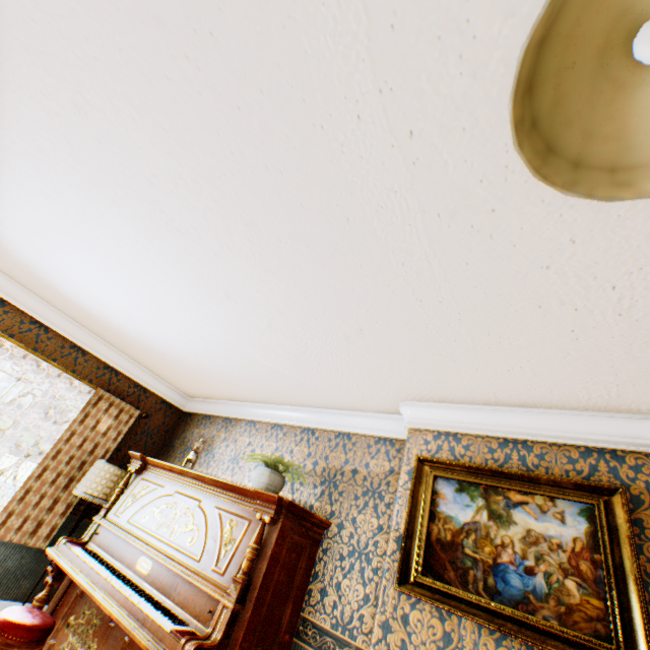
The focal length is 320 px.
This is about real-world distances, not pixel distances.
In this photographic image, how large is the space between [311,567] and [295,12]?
382 cm

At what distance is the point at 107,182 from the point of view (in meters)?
2.14

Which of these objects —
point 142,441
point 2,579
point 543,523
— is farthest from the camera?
point 142,441

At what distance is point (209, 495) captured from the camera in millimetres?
3307

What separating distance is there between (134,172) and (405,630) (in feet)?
11.6

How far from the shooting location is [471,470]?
2.65 metres

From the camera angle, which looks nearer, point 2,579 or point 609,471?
point 609,471

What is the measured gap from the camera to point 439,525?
8.32 ft

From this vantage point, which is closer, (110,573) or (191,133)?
(191,133)

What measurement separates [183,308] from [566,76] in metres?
3.18

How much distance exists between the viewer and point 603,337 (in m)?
1.85

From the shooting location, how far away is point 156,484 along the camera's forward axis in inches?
149

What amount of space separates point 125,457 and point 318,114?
5.59 meters

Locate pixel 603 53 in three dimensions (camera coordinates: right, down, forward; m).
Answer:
(0.56, -0.54, 0.65)

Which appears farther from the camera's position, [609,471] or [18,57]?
[609,471]

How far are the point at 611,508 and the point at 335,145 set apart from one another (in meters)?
2.79

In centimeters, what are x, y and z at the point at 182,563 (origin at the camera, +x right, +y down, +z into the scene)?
(-125, 209, 285)

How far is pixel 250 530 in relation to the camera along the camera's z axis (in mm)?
2799

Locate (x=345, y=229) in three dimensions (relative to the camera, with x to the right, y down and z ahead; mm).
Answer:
(117, -539, 1826)

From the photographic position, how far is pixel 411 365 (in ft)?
8.89

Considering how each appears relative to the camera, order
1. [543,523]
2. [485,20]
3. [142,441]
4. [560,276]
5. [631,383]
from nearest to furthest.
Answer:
[485,20] → [560,276] → [631,383] → [543,523] → [142,441]

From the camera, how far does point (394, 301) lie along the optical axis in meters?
2.16

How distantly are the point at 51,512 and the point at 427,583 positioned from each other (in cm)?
466
